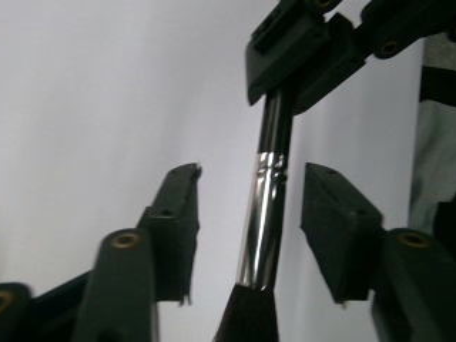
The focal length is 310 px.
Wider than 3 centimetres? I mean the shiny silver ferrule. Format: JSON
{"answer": false}
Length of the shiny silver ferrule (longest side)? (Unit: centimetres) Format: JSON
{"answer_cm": 4}
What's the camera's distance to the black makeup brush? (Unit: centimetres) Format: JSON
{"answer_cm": 9}
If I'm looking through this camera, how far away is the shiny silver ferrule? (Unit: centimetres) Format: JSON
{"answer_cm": 10}
